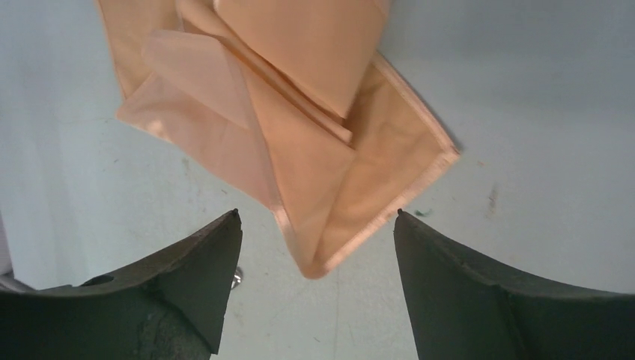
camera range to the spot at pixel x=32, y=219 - 20.9 in
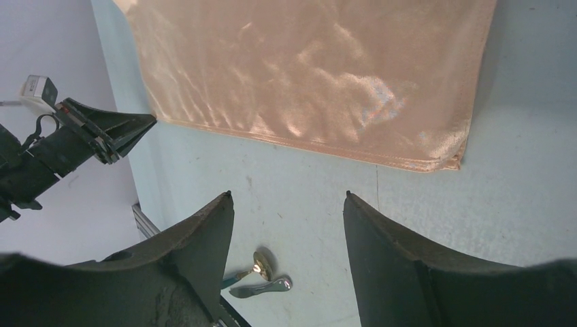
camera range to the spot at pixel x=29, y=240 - 27.2 in
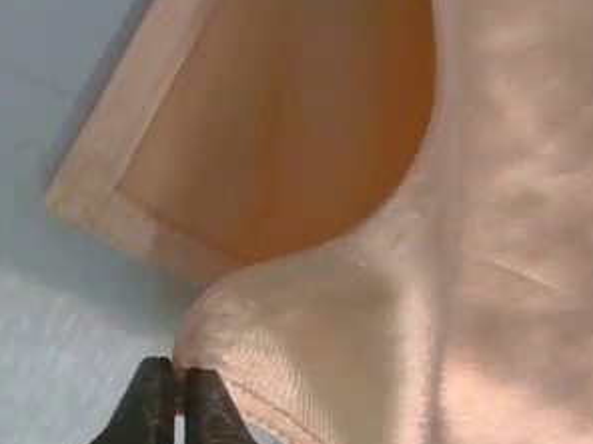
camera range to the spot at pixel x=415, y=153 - 6.1 in
